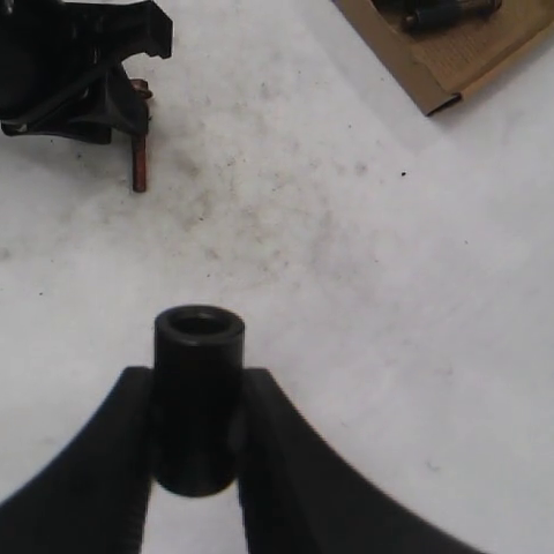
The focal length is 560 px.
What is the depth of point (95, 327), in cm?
37.1
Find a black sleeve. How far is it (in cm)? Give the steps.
Location: (196, 346)
Endpoints: (196, 496), (198, 305)
Apparent size = √((198 - 196)² + (496 - 305)²) = 191 px
Actual size ≈ 3.7 cm
Distance = focal length × actual size / apparent size = 560 × 3.7 / 191 = 10.8 cm
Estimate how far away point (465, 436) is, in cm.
39.1
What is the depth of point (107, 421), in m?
0.091
